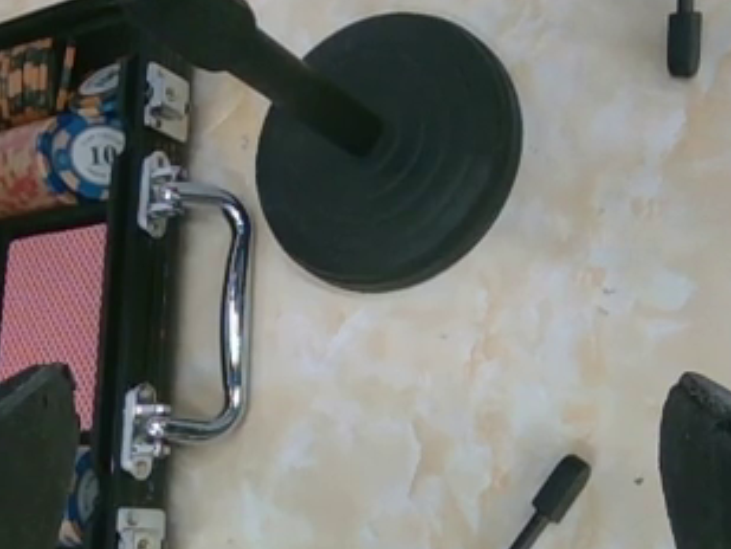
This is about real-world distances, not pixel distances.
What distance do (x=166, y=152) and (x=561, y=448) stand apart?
20.3cm

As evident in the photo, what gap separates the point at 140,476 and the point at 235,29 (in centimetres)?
17.8

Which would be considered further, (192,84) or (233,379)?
(192,84)

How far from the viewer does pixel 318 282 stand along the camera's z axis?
0.402 metres

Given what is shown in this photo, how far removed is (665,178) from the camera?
1.129ft

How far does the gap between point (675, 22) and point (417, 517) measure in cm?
19.0

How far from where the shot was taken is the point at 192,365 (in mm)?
421

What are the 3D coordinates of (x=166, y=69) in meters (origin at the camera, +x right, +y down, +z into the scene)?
(-0.084, -0.087, 0.431)

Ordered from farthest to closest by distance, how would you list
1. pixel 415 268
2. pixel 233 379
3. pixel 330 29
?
1. pixel 330 29
2. pixel 233 379
3. pixel 415 268

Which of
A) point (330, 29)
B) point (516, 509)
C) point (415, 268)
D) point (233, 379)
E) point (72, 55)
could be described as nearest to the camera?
point (516, 509)

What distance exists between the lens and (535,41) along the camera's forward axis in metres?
0.380

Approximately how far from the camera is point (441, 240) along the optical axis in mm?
367

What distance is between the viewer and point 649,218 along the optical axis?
0.343m

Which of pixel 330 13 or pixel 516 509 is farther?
pixel 330 13

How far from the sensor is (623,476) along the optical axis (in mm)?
328

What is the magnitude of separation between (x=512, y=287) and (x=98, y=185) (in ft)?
0.608

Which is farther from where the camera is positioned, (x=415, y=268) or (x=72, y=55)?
(x=72, y=55)

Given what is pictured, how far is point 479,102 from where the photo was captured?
372 mm

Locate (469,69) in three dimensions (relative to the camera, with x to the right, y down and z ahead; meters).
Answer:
(0.038, -0.076, 0.378)

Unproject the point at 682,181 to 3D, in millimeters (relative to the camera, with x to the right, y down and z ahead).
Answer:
(105, -31, 341)

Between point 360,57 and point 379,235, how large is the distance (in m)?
0.074

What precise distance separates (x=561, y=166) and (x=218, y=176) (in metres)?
0.153

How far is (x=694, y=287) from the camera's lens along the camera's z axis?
331mm
